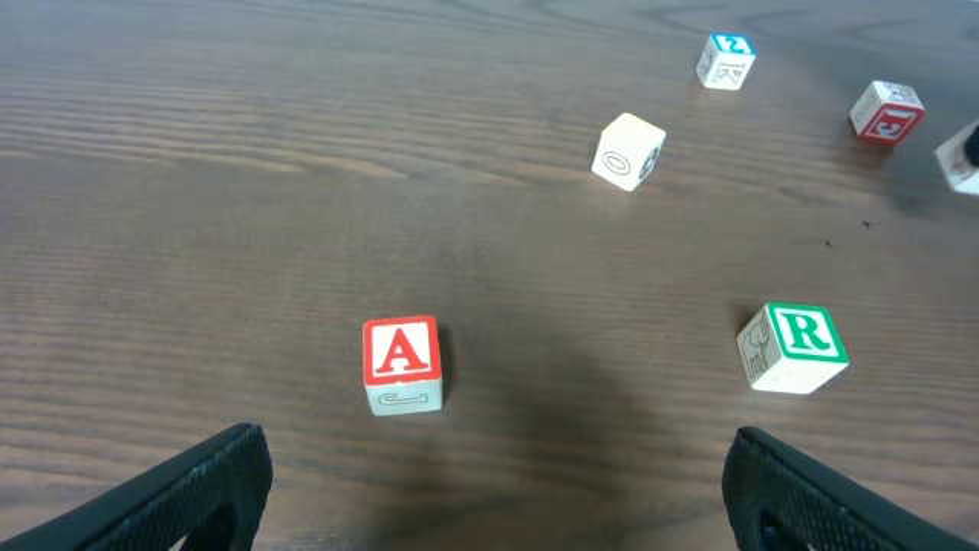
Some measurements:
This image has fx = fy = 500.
With the camera held level facing north, which way from centre lies the block at pixel 790,345, west or east?
a: east
b: west
a
To help a person at the camera spot the cube at pixel 630,144, should I tell them it's left or right of the block at pixel 790,345?
a: left
b: right
a
